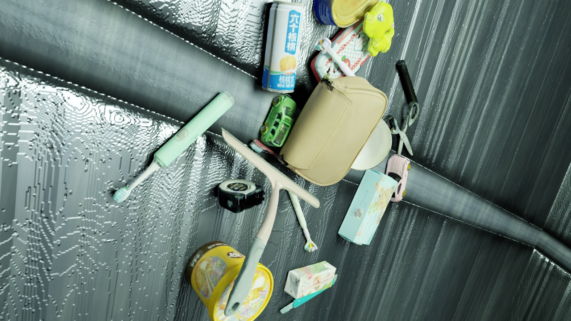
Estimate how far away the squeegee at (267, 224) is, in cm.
63.2
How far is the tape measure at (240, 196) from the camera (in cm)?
67.8
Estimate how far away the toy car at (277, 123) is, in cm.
70.6
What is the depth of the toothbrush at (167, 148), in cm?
59.5
